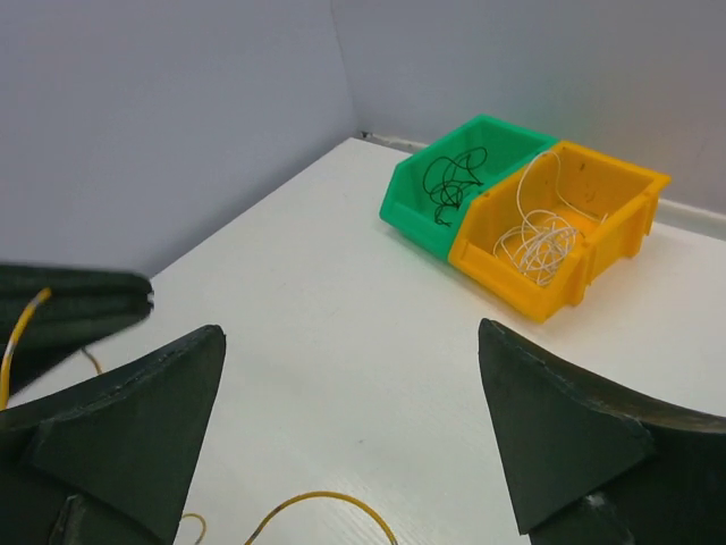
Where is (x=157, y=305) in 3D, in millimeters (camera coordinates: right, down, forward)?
(-263, 38, 564)

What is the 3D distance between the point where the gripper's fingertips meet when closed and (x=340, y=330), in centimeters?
32.3

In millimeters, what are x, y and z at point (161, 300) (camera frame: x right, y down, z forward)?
(-260, 31, 571)

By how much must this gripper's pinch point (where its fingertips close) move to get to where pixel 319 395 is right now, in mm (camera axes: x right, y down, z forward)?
(-38, 93, 270)

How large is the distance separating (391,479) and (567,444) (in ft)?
0.967

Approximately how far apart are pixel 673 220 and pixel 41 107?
70.0cm

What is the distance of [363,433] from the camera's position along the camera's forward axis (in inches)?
15.06

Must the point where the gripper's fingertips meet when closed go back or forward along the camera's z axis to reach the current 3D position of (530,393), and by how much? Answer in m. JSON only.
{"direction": "back", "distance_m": 0.046}

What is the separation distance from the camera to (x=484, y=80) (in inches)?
22.62

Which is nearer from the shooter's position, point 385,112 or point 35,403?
point 35,403

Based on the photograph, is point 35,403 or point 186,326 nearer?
point 35,403

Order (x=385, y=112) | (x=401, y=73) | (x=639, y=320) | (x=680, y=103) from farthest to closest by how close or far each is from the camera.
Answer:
(x=385, y=112)
(x=401, y=73)
(x=680, y=103)
(x=639, y=320)

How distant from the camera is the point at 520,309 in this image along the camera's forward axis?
408 millimetres

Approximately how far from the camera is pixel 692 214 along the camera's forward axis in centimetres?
48.3

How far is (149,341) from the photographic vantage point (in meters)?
0.523

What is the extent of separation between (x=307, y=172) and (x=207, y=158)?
158 mm

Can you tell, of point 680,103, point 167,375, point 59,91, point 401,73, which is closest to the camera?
point 167,375

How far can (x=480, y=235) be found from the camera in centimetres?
46.2

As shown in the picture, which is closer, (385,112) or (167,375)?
(167,375)

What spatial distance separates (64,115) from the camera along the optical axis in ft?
1.621

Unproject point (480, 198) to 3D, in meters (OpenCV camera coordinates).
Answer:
(0.114, -0.077, 0.443)

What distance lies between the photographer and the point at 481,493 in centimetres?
32.8

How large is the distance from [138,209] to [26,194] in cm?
12.3

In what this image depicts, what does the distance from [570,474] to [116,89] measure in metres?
0.604

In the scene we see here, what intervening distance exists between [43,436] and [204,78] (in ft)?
2.016

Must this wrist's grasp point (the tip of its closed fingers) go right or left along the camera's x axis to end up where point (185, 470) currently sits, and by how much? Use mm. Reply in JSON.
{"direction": "left", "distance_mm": 42}

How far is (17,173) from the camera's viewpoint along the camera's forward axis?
0.485 m
